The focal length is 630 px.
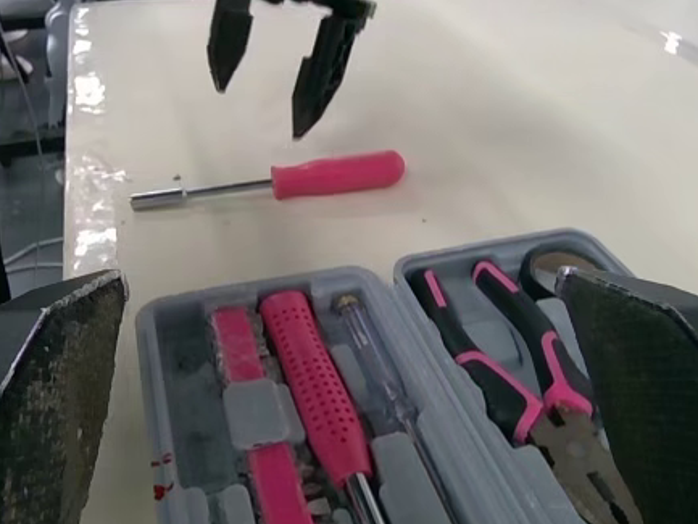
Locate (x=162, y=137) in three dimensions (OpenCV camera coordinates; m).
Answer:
(-0.136, -0.090, 0.445)

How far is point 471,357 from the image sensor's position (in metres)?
0.279

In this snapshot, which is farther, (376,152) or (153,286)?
(376,152)

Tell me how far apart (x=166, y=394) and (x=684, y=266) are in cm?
29.1

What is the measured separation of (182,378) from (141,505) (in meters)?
0.056

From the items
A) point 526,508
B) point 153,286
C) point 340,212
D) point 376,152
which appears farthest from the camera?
point 376,152

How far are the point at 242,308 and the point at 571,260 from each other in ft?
0.554

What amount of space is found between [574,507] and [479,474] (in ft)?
0.112

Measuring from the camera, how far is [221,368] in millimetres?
269

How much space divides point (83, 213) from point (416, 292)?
0.692 feet

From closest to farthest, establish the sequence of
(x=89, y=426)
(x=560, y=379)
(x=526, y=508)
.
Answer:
(x=89, y=426)
(x=526, y=508)
(x=560, y=379)

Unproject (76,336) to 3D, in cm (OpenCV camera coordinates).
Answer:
(-3.4, 0.9, 7.6)

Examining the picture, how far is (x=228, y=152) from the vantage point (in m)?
0.433

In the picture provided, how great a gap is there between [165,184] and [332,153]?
0.384 ft

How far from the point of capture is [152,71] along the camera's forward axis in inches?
20.96

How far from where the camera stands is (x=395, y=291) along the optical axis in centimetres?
31.3

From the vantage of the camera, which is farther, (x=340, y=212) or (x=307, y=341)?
(x=340, y=212)

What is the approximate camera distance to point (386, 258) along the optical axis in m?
0.357

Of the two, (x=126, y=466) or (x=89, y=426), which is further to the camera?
(x=126, y=466)

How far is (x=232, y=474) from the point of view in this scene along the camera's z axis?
237 millimetres

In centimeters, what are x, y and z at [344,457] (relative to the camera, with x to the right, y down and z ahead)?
(-0.2, 7.3, 23.9)

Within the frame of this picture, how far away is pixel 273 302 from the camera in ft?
0.977

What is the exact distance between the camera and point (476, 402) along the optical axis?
0.264 m
